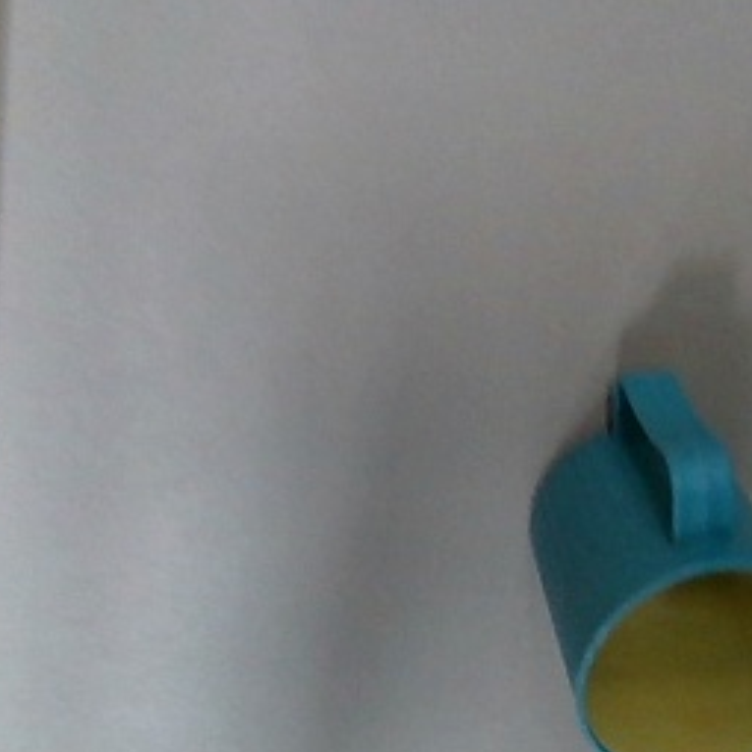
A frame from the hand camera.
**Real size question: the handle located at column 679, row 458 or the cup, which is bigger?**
The cup.

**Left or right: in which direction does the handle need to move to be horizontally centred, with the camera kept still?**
Left.

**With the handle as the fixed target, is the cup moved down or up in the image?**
Up.

